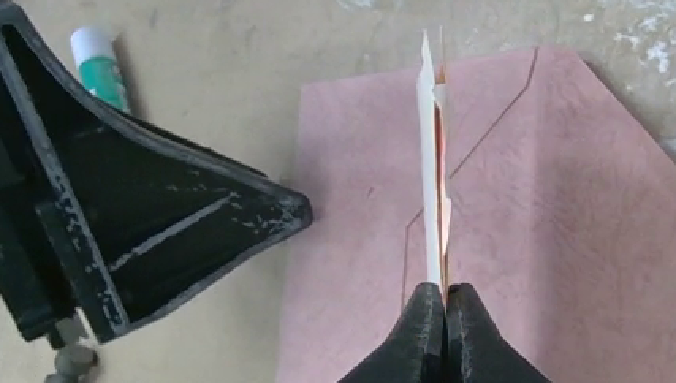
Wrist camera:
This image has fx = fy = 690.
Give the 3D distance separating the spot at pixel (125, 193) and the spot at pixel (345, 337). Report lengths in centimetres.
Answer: 9.5 cm.
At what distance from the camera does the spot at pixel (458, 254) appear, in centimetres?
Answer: 23.4 cm.
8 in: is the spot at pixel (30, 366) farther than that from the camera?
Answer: Yes.
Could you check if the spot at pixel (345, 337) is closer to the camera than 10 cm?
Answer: No.
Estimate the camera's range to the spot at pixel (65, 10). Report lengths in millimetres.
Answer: 445 mm.
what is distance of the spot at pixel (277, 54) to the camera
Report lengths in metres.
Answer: 0.312 m.
